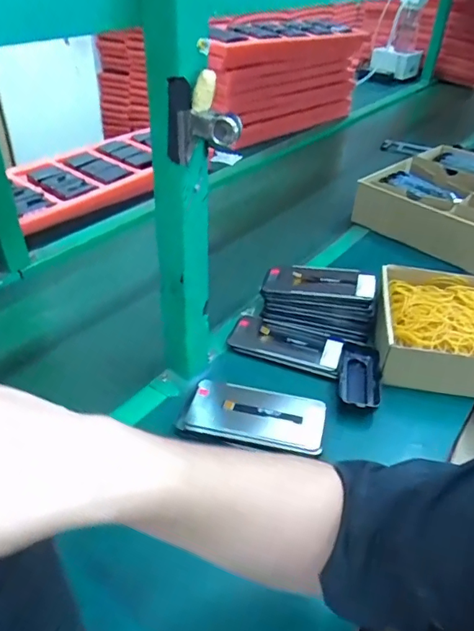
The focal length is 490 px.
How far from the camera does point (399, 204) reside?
3.096 feet

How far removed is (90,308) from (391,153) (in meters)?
1.116

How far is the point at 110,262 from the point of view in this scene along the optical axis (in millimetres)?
777

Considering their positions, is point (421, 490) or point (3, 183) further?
point (3, 183)

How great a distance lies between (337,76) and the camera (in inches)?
58.86

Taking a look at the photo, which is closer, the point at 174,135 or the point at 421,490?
the point at 421,490

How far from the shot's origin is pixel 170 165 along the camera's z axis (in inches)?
18.47

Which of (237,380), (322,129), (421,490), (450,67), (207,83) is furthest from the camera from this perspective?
(450,67)

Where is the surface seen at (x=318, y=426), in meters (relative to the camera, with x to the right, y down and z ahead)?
(0.093, 0.127, 0.564)

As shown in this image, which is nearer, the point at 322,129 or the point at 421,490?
the point at 421,490

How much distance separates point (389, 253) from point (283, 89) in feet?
2.151

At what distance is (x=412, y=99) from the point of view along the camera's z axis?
241.4cm

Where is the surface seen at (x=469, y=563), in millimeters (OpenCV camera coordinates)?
(128, 137, 272)

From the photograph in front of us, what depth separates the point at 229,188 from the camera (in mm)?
1359

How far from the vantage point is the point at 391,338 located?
65.3 cm

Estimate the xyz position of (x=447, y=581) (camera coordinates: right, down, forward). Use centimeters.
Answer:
(11.9, 15.1, 27.9)

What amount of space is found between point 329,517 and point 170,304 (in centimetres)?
32.6

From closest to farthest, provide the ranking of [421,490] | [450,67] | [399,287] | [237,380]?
1. [421,490]
2. [237,380]
3. [399,287]
4. [450,67]

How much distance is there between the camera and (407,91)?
2422 millimetres

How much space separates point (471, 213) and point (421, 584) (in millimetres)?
789

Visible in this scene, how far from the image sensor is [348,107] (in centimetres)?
179.4

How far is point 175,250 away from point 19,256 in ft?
1.376

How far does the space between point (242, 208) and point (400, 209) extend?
0.581 m
